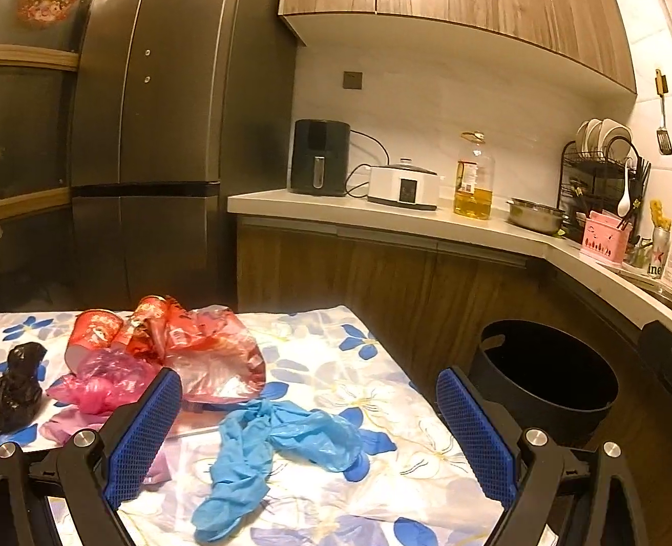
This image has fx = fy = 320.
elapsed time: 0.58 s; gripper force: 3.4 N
Identify whichever of the blue-flowered cloth at (362, 361) and point (411, 222) lies farther from the camera. Answer: Point (411, 222).
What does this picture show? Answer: A robot gripper reaches over a table covered with a floral cloth and scattered plastic bags in a kitchen.
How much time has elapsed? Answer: The elapsed time is 0.58 s.
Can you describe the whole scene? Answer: This is a kitchen with a tall dark fridge, wooden cabinets and a pale counter holding appliances, a bottle of oil and a dish rack. In front is a table with a flower-patterned cover, with crumpled plastic bags and red paper cups on it. A black bin stands beside the table, and two gripper fingers with blue pads show at the bottom.
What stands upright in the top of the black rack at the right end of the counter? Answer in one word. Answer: Plates
The tall fridge at (158, 130) or the pink bag at (106, 384): which one is nearer the camera? Answer: The pink bag.
